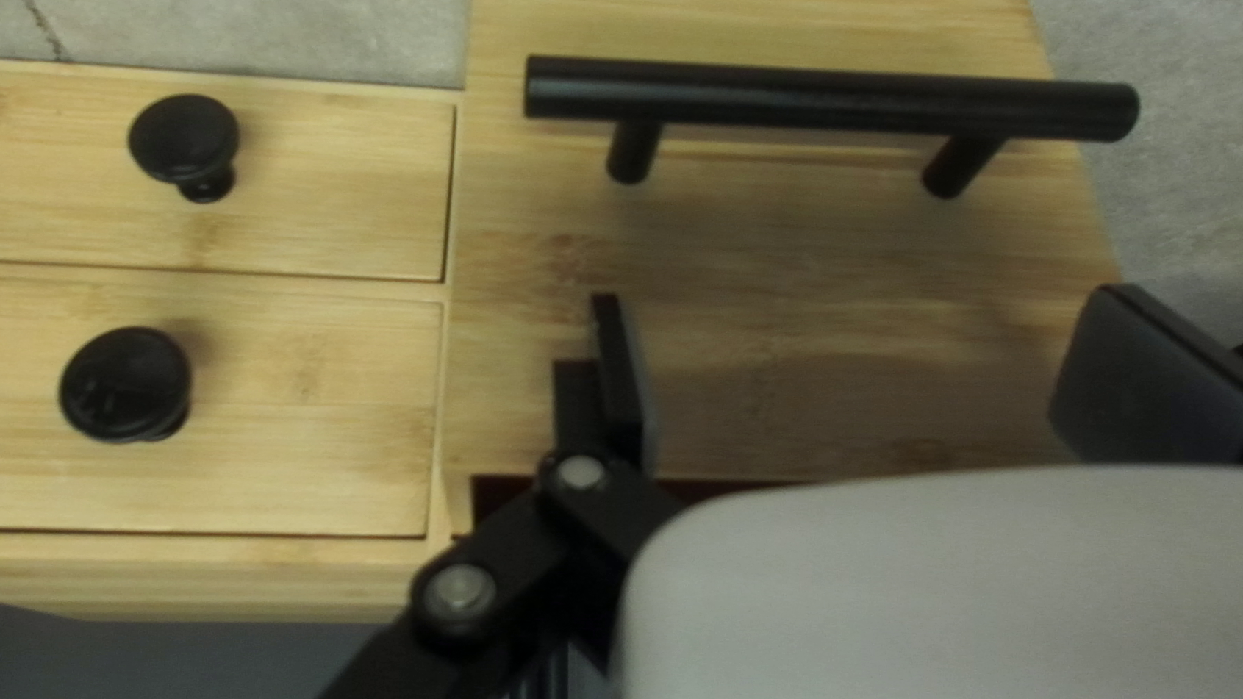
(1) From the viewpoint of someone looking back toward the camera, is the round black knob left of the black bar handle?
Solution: no
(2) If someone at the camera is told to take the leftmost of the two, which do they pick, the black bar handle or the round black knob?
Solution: the round black knob
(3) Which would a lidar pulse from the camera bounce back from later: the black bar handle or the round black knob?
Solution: the round black knob
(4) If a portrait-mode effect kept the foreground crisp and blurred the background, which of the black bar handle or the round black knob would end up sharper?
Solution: the black bar handle
